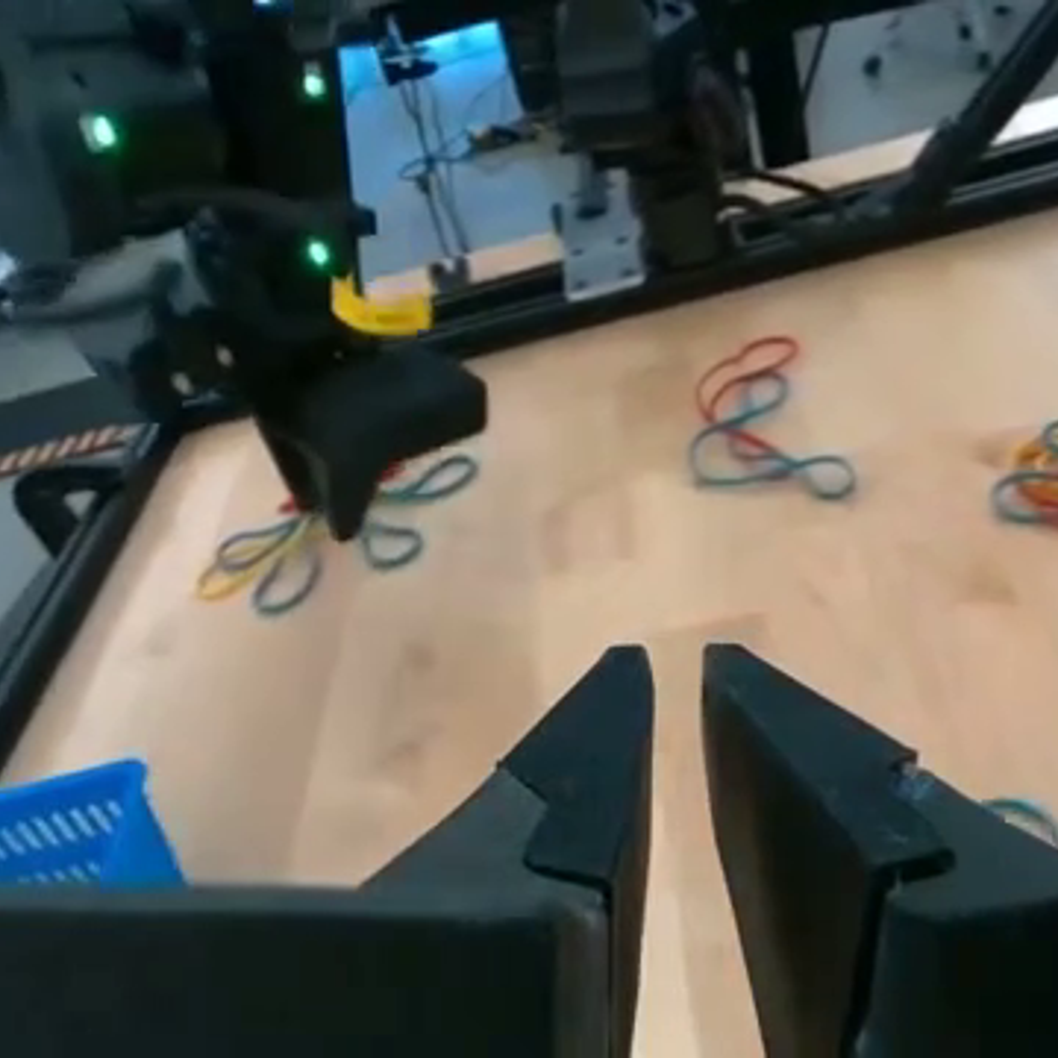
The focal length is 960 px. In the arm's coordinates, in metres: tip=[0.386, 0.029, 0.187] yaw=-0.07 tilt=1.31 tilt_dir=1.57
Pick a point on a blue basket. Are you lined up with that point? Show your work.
Blue basket: at (63, 833)
Spot straight below the gripper: below the image
Gap right in the image ≈ -0.240 m
Gap up in the image ≈ 0.133 m
Image right, in the arm's axes = (cos(yaw), sin(yaw)) = (cos(-0.07), sin(-0.07)) = (0.998, -0.070)
Image up, in the arm's axes = (-sin(yaw), cos(yaw)) = (0.070, 0.998)
Move = gap right × image right + gap up × image up = -0.240 × (0.998, -0.070) + 0.133 × (0.070, 0.998) = (-0.230, 0.150) m
Target = tip + move = (0.386, 0.029) + (-0.230, 0.150) = (0.156, 0.179) m
Length of the move = √((-0.230)² + 0.150²) = 0.275 m
Lined up (within 0.02 m)? 0.275 ≥ 0.02, so no
